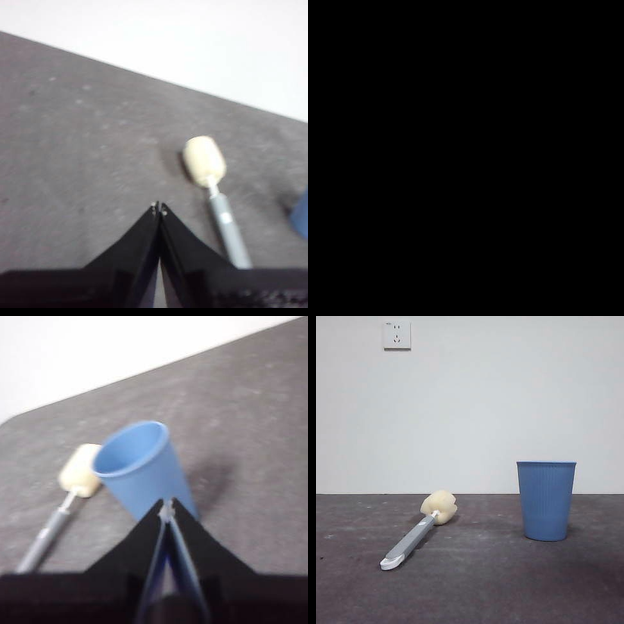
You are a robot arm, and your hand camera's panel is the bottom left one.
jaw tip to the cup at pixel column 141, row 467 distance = 6.2 in
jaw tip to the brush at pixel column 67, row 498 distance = 14.9 in
